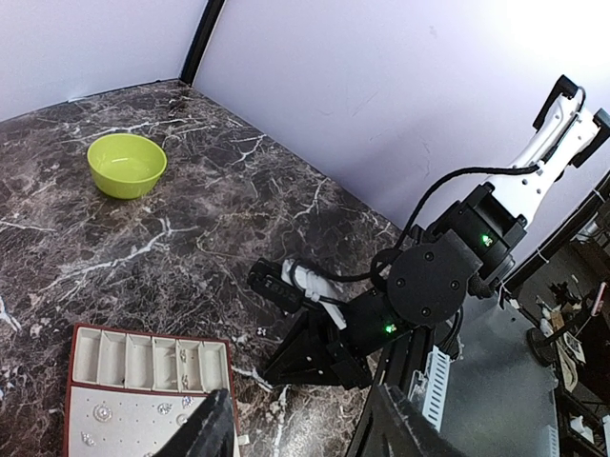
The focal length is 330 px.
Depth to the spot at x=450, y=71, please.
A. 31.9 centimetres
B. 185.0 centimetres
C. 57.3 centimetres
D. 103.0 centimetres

C

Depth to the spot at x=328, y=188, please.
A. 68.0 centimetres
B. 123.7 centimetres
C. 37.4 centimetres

A

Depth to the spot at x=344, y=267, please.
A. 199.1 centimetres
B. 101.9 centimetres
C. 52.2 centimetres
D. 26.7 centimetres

C

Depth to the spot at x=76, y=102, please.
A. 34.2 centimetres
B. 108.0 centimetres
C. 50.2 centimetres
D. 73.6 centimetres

C

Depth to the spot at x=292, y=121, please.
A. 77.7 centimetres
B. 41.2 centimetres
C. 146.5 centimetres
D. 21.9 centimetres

A

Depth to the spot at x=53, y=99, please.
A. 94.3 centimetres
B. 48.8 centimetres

B

